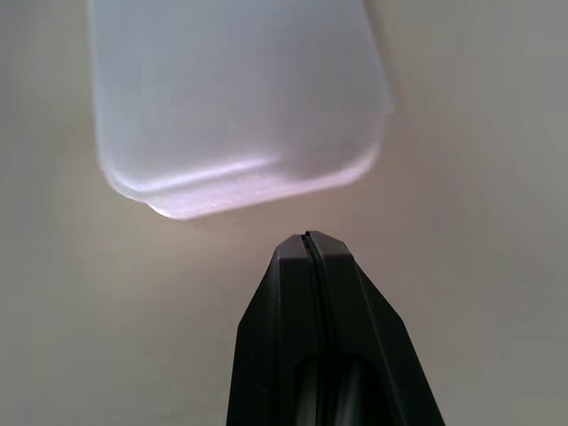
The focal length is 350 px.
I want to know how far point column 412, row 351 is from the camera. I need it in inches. The camera is 2.3 in from point column 412, row 351.
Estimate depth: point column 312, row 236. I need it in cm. 8.5 cm from the camera.
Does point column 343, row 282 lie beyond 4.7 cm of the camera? Yes.
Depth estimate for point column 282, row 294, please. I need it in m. 0.065 m.
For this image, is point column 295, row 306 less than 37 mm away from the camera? No.
